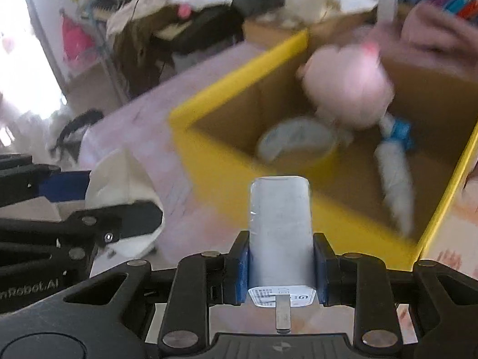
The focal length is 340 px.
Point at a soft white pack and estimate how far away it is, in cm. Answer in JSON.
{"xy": [121, 171], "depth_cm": 15.9}
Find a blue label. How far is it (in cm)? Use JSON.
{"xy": [401, 134], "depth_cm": 34.9}
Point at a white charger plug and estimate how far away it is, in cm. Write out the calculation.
Location: (280, 221)
Edges: (249, 242), (313, 240)
Apparent size = √((313 − 249)² + (242 − 240)²) = 64 px
Actual size ≈ 2.3 cm
Depth = focal length × actual size ÷ apparent size = 340 × 2.3 ÷ 64 = 12.2 cm
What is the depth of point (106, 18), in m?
0.989
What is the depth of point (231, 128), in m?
0.358
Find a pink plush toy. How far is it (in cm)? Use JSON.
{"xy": [348, 85], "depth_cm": 31.0}
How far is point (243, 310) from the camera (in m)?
0.274
